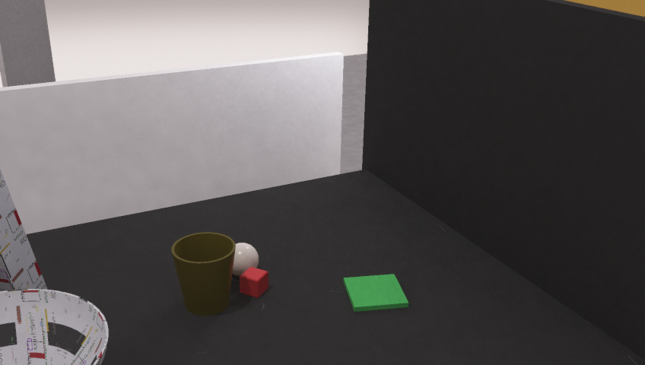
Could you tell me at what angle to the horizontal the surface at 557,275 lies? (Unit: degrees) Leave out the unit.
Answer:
90
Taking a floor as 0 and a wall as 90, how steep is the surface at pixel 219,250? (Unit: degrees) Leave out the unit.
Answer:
81
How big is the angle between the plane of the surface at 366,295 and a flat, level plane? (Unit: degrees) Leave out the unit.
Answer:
0
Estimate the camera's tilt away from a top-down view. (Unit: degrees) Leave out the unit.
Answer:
66
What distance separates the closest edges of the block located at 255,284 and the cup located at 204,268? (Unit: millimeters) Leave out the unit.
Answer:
14
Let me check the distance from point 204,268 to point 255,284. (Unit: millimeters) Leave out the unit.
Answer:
87
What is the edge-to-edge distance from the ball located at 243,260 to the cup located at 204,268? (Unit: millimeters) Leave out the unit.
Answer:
26
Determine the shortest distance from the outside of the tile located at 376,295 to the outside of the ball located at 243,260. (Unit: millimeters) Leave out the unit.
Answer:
110
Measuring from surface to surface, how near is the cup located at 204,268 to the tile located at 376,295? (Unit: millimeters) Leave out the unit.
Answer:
144
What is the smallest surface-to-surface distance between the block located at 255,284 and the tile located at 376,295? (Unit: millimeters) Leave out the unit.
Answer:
96
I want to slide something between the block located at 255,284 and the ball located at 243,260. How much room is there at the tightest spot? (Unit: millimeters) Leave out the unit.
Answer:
5
